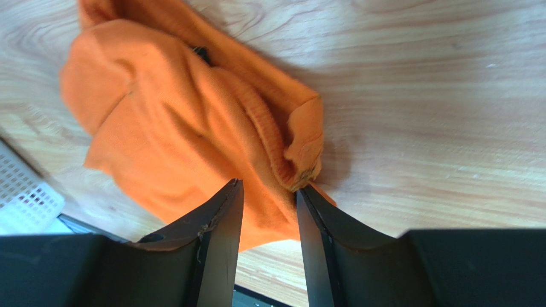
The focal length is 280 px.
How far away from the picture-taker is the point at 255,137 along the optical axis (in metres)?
0.146

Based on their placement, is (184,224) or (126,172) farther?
(126,172)

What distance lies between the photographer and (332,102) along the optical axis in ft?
0.465

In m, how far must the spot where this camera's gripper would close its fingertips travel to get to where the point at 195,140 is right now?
0.052

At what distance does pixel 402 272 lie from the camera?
0.111ft

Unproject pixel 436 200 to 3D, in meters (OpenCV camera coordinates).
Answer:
(0.093, 0.026, 0.152)

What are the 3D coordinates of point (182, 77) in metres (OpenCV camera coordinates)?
(-0.046, -0.039, 0.145)

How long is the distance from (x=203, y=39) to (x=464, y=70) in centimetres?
12.3

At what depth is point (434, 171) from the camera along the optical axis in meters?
0.140

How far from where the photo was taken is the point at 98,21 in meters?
0.157

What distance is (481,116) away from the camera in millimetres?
114

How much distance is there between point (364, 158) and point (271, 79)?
68 mm

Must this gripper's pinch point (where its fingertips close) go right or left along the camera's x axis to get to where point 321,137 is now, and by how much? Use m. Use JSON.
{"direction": "right", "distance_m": 0.028}

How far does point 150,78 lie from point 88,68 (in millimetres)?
55

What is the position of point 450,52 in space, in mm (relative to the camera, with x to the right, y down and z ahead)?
(70, -38, 105)

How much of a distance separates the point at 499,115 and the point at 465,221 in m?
0.070

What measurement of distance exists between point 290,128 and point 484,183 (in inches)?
3.87

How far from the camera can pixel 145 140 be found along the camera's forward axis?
19.7cm

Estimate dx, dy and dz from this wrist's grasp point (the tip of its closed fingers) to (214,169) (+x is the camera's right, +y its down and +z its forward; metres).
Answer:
(-0.032, -0.007, 0.017)

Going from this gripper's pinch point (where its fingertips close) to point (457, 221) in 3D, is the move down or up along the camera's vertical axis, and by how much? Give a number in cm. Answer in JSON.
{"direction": "down", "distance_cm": 2.2}

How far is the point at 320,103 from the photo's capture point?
0.139m

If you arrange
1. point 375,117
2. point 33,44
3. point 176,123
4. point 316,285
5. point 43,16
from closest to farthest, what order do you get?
point 316,285
point 375,117
point 176,123
point 43,16
point 33,44

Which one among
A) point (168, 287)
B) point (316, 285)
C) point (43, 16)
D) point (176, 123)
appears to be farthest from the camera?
point (43, 16)

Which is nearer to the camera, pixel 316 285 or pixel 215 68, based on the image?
pixel 316 285

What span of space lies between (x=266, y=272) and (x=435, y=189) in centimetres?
24.0

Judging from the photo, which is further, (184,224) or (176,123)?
(176,123)

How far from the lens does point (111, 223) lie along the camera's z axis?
52.6 centimetres
